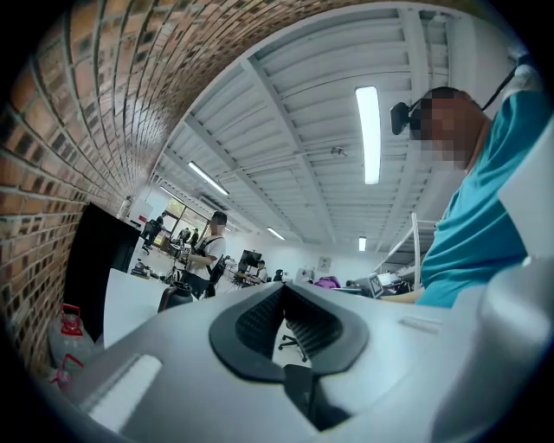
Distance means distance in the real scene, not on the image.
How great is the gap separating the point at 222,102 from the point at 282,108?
930 millimetres

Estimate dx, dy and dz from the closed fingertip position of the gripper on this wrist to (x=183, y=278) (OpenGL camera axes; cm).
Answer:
(-101.5, -57.9, -100.7)

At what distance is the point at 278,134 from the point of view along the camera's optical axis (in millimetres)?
1754

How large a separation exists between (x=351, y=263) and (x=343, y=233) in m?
1.21

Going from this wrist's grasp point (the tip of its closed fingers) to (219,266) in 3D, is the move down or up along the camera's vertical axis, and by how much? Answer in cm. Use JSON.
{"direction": "down", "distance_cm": 49.1}

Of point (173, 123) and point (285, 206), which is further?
point (285, 206)

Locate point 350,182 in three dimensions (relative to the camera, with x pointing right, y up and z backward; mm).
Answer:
(1290, 648, -2174)

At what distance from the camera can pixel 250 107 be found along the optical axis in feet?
4.72

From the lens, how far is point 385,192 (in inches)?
79.60

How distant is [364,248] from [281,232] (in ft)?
10.18

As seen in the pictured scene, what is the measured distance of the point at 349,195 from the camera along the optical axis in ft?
8.08

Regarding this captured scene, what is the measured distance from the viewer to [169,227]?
5038mm

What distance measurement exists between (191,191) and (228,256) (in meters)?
3.46

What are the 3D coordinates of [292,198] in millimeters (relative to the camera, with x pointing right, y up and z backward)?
(312, 495, -3221)

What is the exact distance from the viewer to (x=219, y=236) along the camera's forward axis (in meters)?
1.35

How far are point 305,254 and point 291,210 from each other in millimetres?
2120

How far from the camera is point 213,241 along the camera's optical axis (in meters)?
1.27

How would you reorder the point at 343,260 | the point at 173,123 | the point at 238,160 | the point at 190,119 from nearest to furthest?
the point at 173,123
the point at 190,119
the point at 238,160
the point at 343,260

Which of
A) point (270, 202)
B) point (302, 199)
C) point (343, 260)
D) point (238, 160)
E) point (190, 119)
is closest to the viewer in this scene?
point (190, 119)

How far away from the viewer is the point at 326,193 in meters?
2.65

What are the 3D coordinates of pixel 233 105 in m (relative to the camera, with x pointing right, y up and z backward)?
(-0.656, 1.604, -1.437)

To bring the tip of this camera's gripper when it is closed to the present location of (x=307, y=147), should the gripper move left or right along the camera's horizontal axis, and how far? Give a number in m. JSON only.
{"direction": "right", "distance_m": 0.421}

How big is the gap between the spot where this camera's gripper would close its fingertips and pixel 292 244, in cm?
537.0

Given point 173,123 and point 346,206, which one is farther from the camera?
point 346,206

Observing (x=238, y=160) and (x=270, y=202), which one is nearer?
(x=238, y=160)

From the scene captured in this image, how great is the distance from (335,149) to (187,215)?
645.4cm

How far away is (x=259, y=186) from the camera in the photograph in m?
3.17
